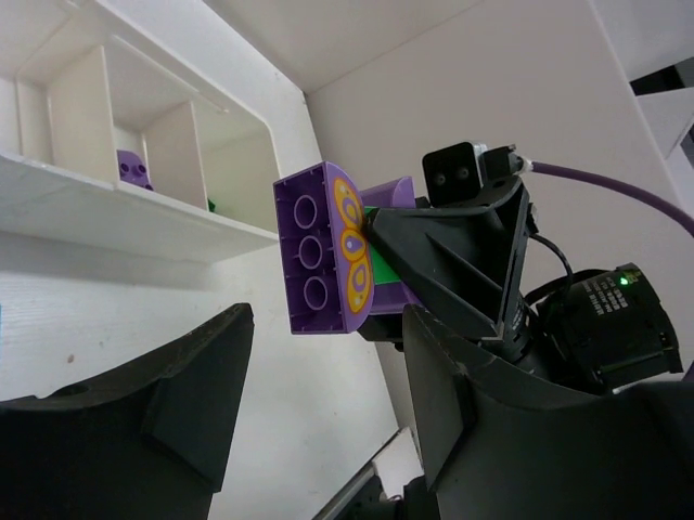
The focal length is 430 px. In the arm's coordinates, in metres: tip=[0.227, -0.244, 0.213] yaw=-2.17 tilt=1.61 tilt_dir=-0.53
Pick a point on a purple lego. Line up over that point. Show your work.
Purple lego: at (323, 248)
Going straight down, the gripper lands: left of the picture
Error right in the picture ≈ -0.007 m, after correcting for the viewing angle (in raw pixels, the point is right of the landing spot)
Error up in the picture ≈ 0.025 m
Picture right, in the arm's axes = (cos(yaw), sin(yaw)) = (cos(-2.17), sin(-2.17)) = (-0.564, -0.826)
Picture up, in the arm's axes = (-sin(yaw), cos(yaw)) = (0.826, -0.564)
Move = error right × picture right + error up × picture up = -0.007 × (-0.564, -0.826) + 0.025 × (0.826, -0.564) = (0.025, -0.008) m
Goal = tip + move = (0.227, -0.244) + (0.025, -0.008) = (0.252, -0.252) m
Distance to move = √(0.025² + (-0.008)²) = 0.026 m
Lined up before the move (within 0.02 m)? 0.026 ≥ 0.02, so no
